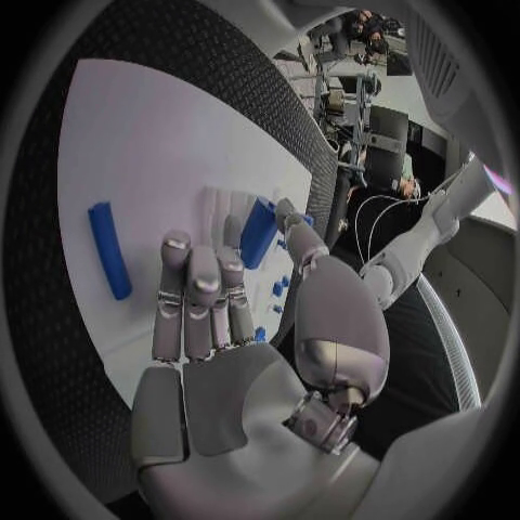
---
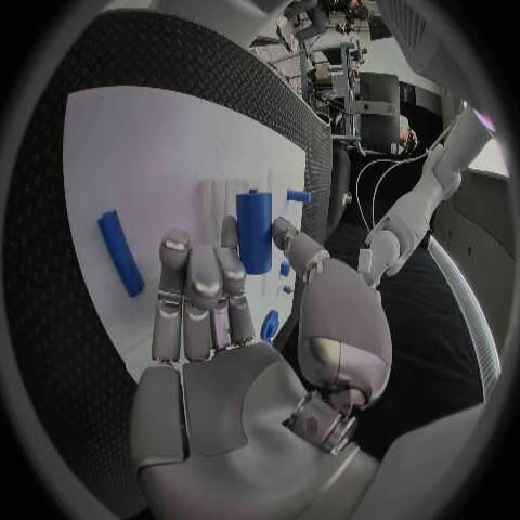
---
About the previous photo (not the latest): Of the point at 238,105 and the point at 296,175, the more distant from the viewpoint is the point at 296,175.
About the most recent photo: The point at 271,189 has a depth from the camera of eight inches.
